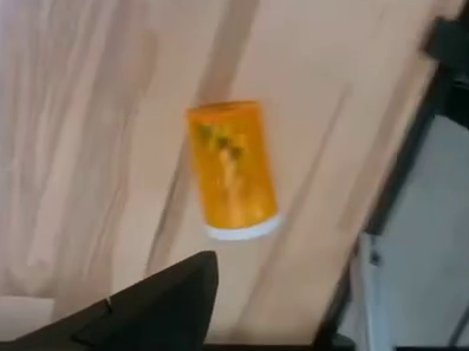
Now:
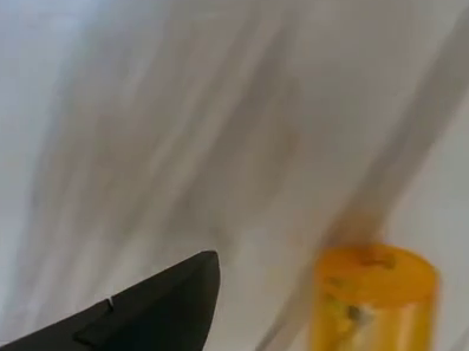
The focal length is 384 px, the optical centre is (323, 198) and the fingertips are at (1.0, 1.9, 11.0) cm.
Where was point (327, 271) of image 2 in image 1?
[194, 118]
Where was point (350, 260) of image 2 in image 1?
[212, 112]
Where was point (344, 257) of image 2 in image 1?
[205, 111]
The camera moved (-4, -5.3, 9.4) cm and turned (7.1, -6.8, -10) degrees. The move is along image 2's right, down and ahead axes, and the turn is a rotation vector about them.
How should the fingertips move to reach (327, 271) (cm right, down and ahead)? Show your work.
In image 1: (194, 118)
Lens distortion: small
With the camera's turn undone = (194, 118) rotated by (-7.1, 6.8, 10) degrees = (256, 152)
Shift in y = 152 - 271 = -119 px
Pixels from centre = 152 - 198 = -46 px
Depth = (focal length * move down - pixels from centre * move ahead) / shift = (384 * (-5.3) - (-46) * 9.4) / (-119) = (-2035.2 - (-432.4)) / (-119) = -1602.8 / (-119) = 13.5 cm
Right of the camera = (x - centre x) * depth / focal length = (327 - 323) * 13.5 / 384 = 0.1 cm
Down from the camera = (y - centre y) * depth / focal length = (271 - 198) * 13.5 / 384 = 2.6 cm
Offset = (right, down, depth) - fingertips = (0.1, 2.6, 13.5) - (1.0, 1.9, 11.0) = (-0.9, 0.7, 2.5) cm
Between the fingers? no
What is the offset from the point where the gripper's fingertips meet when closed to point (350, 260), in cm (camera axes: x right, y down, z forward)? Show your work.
In image 1: (212, 112)
Lens distortion: small
With the camera's turn undone = (212, 112) rotated by (-7.1, 6.8, 10) degrees = (273, 149)
Shift in y = 149 - 260 = -111 px
Pixels from centre = 149 - 198 = -49 px
Depth = (focal length * move down - pixels from centre * move ahead) / shift = (384 * (-5.3) - (-49) * 9.4) / (-111) = (-2035.2 - (-460.6)) / (-111) = -1574.6 / (-111) = 14.2 cm
Right of the camera = (x - centre x) * depth / focal length = (350 - 323) * 14.2 / 384 = 1.0 cm
Down from the camera = (y - centre y) * depth / focal length = (260 - 198) * 14.2 / 384 = 2.3 cm
Offset = (right, down, depth) - fingertips = (1.0, 2.3, 14.2) - (1.0, 1.9, 11.0) = (0.0, 0.4, 3.2) cm
Between the fingers? no
